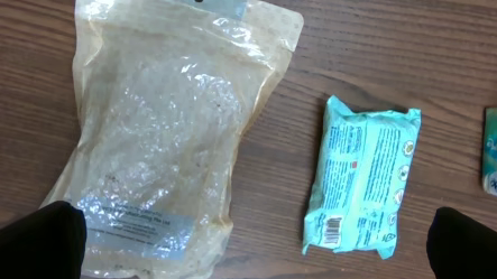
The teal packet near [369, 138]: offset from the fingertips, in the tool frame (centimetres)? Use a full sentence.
You'd move 8.9 cm to the right, 7.9 cm down and 16.3 cm forward.
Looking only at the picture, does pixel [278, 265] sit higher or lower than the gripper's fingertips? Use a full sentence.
In the picture, pixel [278, 265] appears lower than the gripper's fingertips.
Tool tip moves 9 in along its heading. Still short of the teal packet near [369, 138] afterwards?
nope
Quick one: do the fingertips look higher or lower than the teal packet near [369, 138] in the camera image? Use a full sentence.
In the camera image, the fingertips appear lower than the teal packet near [369, 138].
